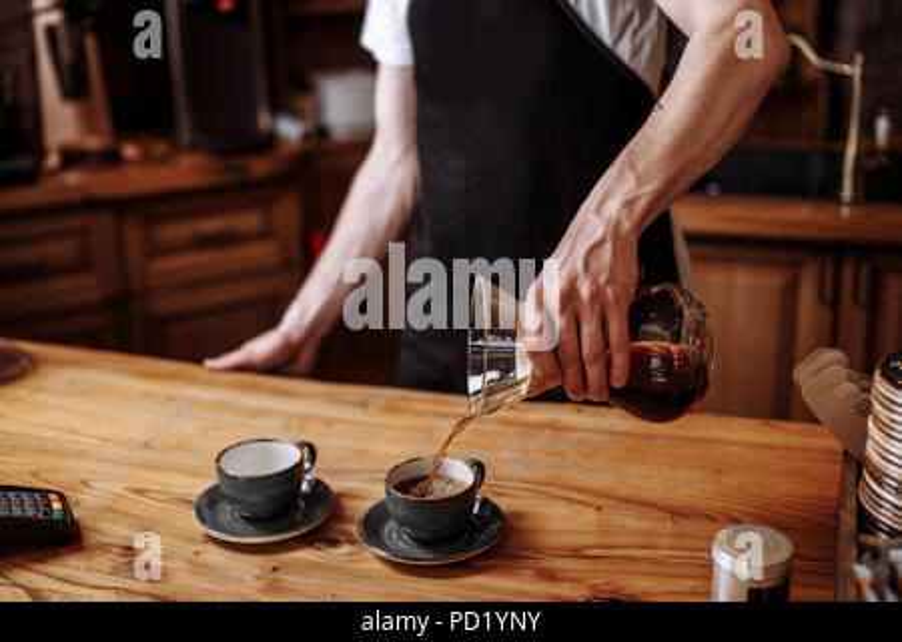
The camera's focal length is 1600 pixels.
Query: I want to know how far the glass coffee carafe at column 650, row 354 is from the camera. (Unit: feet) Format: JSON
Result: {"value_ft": 5.0}
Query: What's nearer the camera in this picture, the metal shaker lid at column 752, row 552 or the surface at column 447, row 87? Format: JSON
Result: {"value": "metal shaker lid at column 752, row 552"}
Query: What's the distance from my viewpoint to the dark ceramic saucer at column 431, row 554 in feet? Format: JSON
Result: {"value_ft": 4.8}
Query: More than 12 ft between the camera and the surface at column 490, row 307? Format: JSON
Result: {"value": false}
